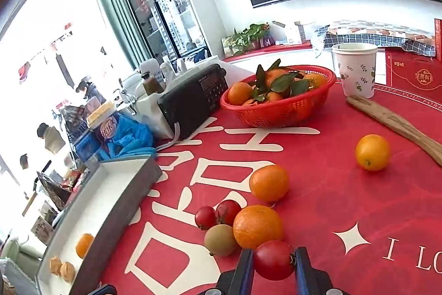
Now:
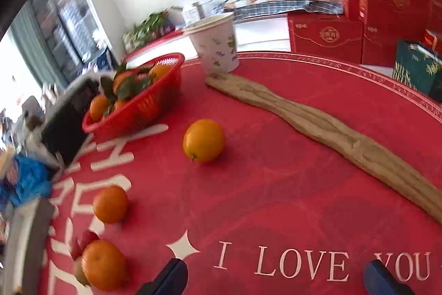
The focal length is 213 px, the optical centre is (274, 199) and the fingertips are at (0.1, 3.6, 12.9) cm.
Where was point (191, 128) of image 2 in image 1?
[365, 139]
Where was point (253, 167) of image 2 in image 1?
[411, 184]
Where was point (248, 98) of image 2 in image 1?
[395, 127]
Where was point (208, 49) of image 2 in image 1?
[354, 73]
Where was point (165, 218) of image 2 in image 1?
[332, 209]
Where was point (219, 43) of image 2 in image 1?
[365, 71]
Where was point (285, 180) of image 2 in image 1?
[435, 200]
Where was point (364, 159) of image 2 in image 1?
out of view
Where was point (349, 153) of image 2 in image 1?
out of view
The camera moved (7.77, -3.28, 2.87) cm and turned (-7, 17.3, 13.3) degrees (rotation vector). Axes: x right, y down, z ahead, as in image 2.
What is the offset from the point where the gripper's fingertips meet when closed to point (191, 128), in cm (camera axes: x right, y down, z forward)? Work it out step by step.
Same point in image 1: (365, 139)
Lens distortion: too large to triangulate
Estimated depth ≈ 15.1 cm
Right of the camera ≈ -6.5 cm
Down from the camera ≈ -5.5 cm
From the fingertips = (right, down, depth) − fingertips = (-6.5, -5.5, 15.1) − (0.1, 3.6, 12.9) = (-6.6, -9.1, 2.2) cm
Between the fingers? no
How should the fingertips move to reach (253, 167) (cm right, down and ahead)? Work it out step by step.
Same point in image 1: (411, 184)
Lens distortion: too large to triangulate
Estimated depth ≈ 16.1 cm
Right of the camera = (x − centre x) × depth / focal length = (253 − 274) × 16.1 / 213 = -1.6 cm
Down from the camera = (y − centre y) × depth / focal length = (167 − 199) × 16.1 / 213 = -2.4 cm
From the fingertips = (right, down, depth) − fingertips = (-1.6, -2.4, 16.1) − (0.1, 3.6, 12.9) = (-1.7, -6.0, 3.2) cm
Between the fingers? no
